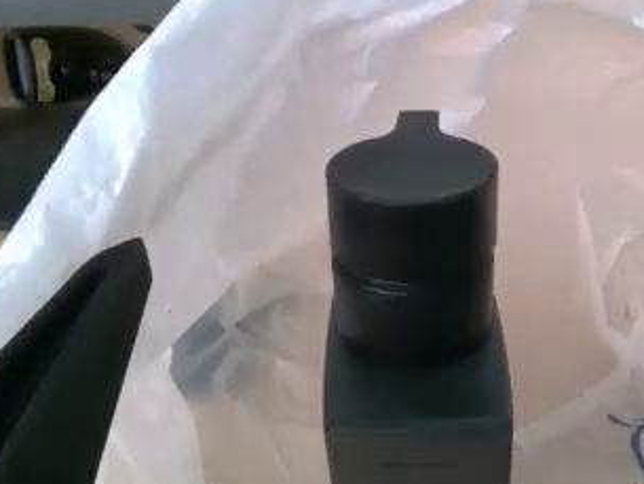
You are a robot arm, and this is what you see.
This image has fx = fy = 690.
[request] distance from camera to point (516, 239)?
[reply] approximately 9.3 inches
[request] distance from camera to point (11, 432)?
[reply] approximately 3.1 inches
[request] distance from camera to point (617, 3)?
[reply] approximately 7.4 inches
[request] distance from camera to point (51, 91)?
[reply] approximately 23.5 inches
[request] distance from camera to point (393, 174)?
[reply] approximately 4.2 inches
